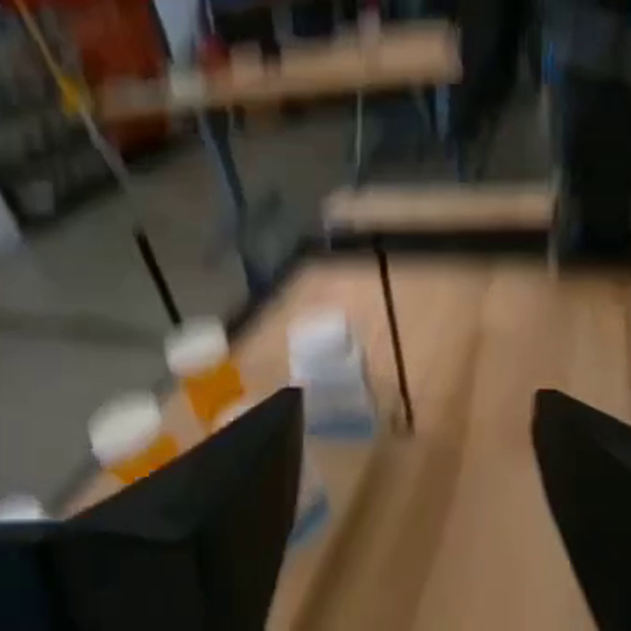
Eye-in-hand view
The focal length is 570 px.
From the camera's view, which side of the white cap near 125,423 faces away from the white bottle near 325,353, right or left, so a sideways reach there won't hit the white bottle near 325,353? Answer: Left.
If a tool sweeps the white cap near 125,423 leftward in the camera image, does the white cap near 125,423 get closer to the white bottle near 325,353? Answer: No.
